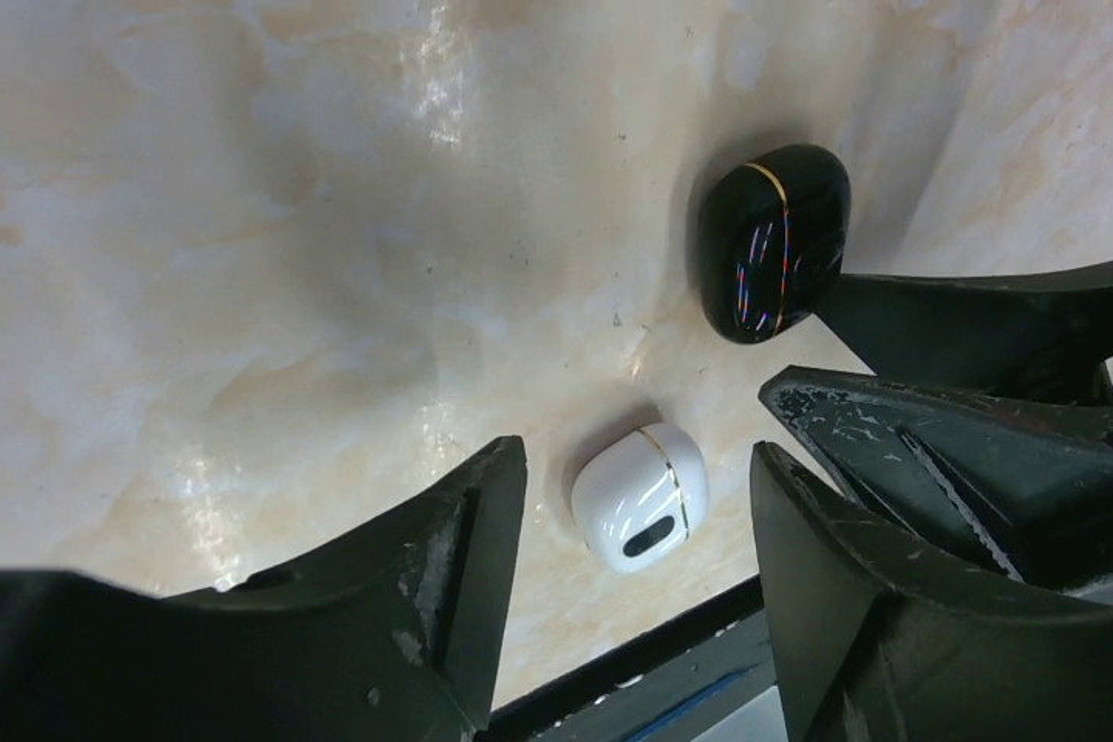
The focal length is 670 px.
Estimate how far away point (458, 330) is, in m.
0.153
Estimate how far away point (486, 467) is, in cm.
12.1
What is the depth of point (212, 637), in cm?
4.5
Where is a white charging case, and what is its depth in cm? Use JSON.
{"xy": [642, 483], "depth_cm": 19.6}
